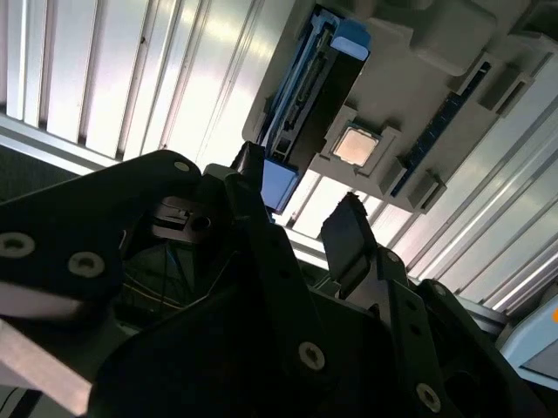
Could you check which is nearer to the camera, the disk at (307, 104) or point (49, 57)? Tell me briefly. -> For the disk at (307, 104) versus point (49, 57), closer to the camera is the disk at (307, 104).
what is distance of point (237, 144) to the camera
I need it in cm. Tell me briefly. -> The camera sees point (237, 144) at a depth of 35 centimeters.
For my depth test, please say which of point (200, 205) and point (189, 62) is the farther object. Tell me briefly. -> In this photo, of point (200, 205) and point (189, 62), the more distant one is point (189, 62).
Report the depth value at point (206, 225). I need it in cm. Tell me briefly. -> The depth of point (206, 225) is 10 centimeters.
